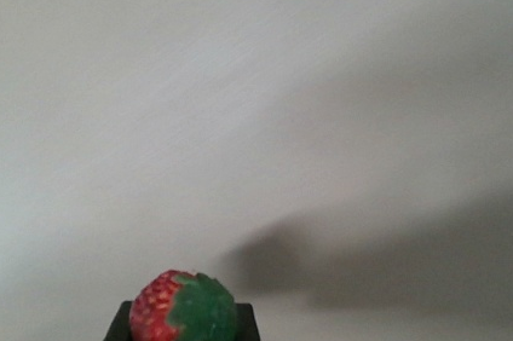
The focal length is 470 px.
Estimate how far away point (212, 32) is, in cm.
17.7
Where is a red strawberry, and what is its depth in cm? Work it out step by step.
Location: (184, 312)
Endpoints: (130, 322), (234, 336)
Apparent size = √((234 - 130)² + (336 - 322)²) = 105 px
Real size ≈ 2.9 cm
Distance from the camera = focal length · real size / apparent size = 470 · 2.9 / 105 = 13.0 cm
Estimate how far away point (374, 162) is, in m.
0.17
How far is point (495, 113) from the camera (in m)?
0.15
